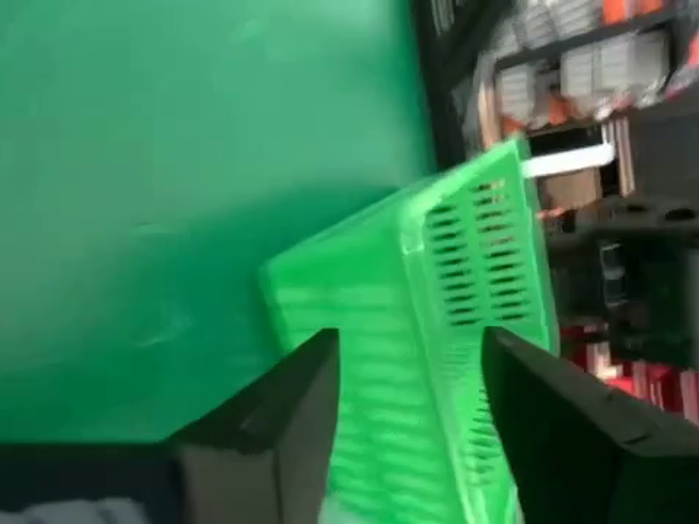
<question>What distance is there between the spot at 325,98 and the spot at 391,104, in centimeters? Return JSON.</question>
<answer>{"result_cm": 6.1}</answer>
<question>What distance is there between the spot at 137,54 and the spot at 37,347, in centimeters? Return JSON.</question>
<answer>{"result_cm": 6.6}</answer>
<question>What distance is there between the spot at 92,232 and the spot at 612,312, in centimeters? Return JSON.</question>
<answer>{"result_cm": 25.7}</answer>
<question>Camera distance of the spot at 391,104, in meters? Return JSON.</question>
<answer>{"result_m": 0.227}</answer>
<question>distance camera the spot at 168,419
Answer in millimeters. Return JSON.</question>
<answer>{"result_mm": 107}</answer>
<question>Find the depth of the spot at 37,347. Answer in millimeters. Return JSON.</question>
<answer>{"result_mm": 85}</answer>
